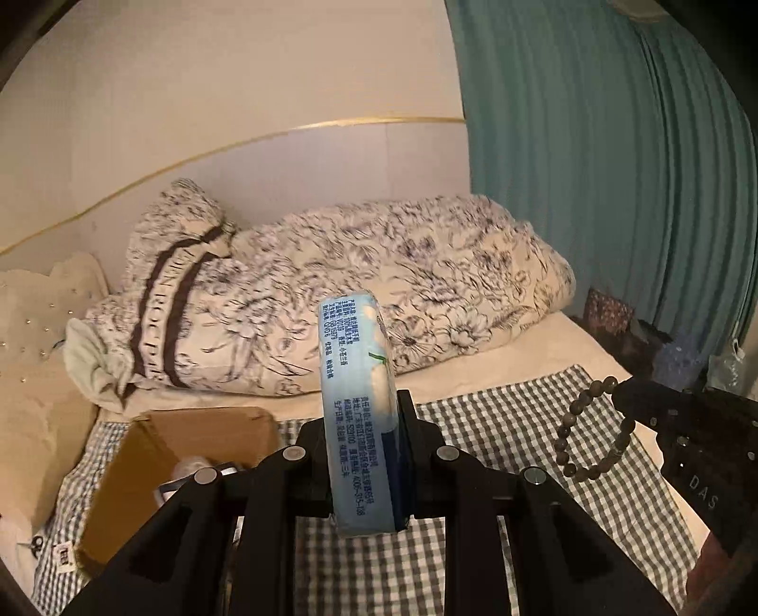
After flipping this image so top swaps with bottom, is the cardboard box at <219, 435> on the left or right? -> left
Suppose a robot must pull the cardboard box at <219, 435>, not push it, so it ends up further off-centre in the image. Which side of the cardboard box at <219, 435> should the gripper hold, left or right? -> left
